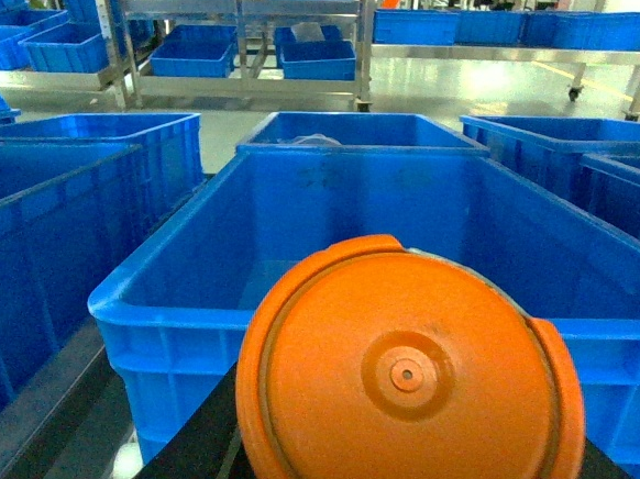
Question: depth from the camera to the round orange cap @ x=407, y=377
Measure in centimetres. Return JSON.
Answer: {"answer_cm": 6.2}

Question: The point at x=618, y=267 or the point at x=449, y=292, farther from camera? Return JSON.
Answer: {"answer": "point at x=618, y=267"}

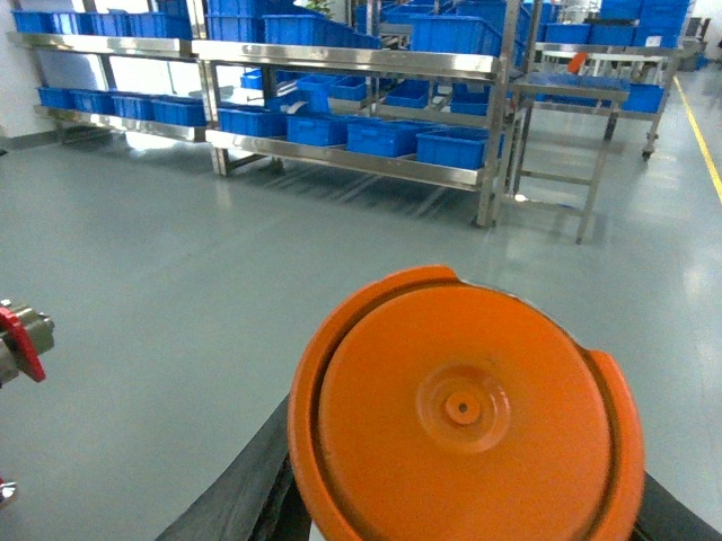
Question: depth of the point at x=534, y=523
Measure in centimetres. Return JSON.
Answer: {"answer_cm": 6.2}

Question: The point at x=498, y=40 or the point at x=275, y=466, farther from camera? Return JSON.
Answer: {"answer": "point at x=498, y=40"}

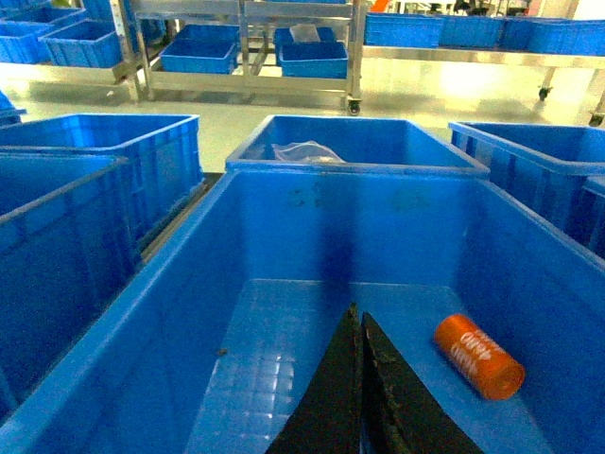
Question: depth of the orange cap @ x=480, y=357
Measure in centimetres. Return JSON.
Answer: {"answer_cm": 34.9}

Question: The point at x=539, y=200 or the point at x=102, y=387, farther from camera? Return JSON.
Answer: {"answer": "point at x=539, y=200"}

